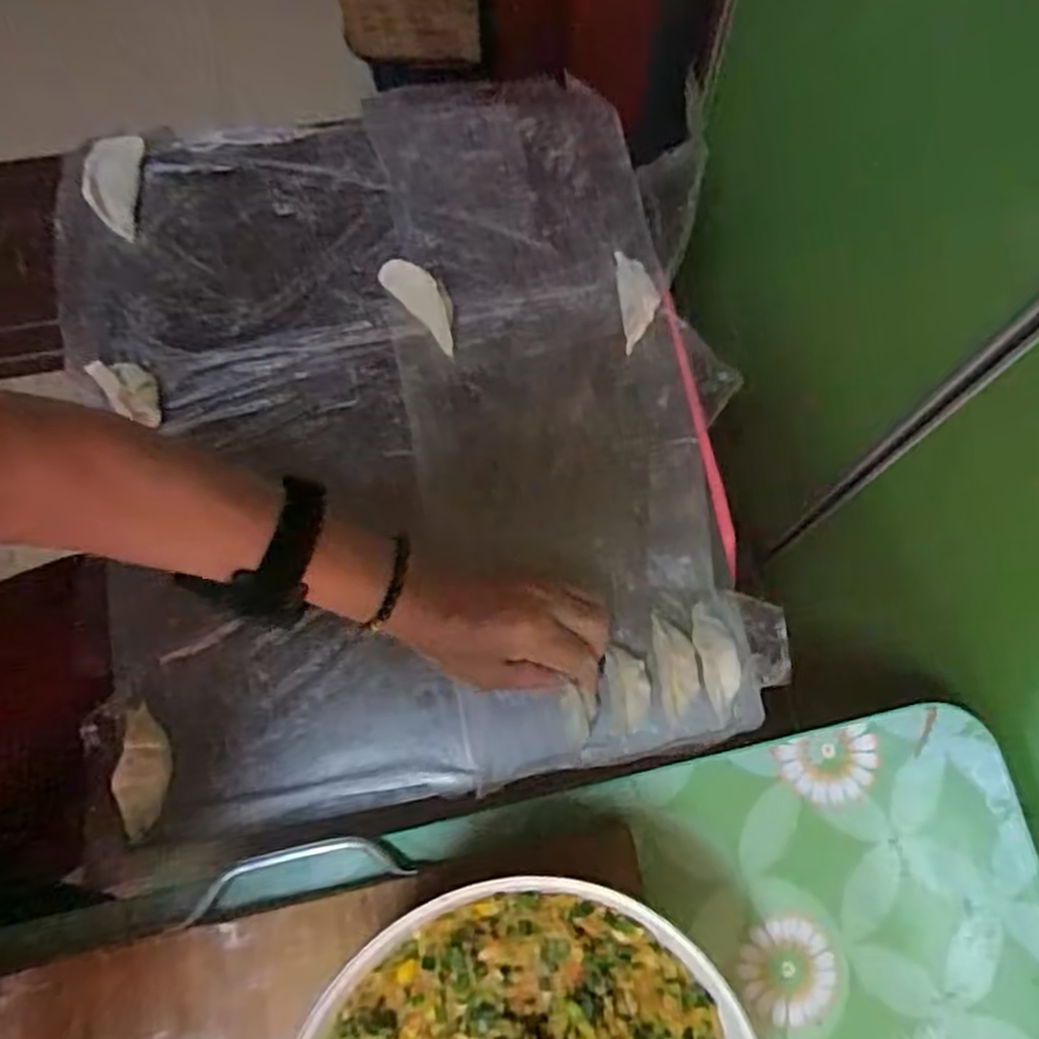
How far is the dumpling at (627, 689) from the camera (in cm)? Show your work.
Opposite edges: (616, 646), (634, 731)
Real size: about 5.4 cm
Size in the image = sqrt((634 - 616)^2 + (731 - 646)^2) = 87 px
Focal length: about 760 px
Depth = focal length * real size / size in the image = 760 * 5.4 / 87 = 47.2 cm
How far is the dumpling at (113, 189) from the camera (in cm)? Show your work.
Opposite edges: (136, 135), (124, 242)
Real size: about 7.7 cm
Size in the image = sqrt((136 - 124)^2 + (242 - 135)^2) = 108 px
Depth = focal length * real size / size in the image = 760 * 7.7 / 108 = 54.2 cm
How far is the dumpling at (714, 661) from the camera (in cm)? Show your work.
Opposite edges: (699, 605), (727, 713)
Real size: about 7.0 cm
Size in the image = sqrt((727 - 699)^2 + (713 - 605)^2) = 112 px
Depth = focal length * real size / size in the image = 760 * 7.0 / 112 = 47.5 cm
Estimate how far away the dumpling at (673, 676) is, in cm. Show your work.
Opposite edges: (656, 617), (677, 719)
Real size: about 6.6 cm
Size in the image = sqrt((677 - 656)^2 + (719 - 617)^2) = 104 px
Depth = focal length * real size / size in the image = 760 * 6.6 / 104 = 48.2 cm
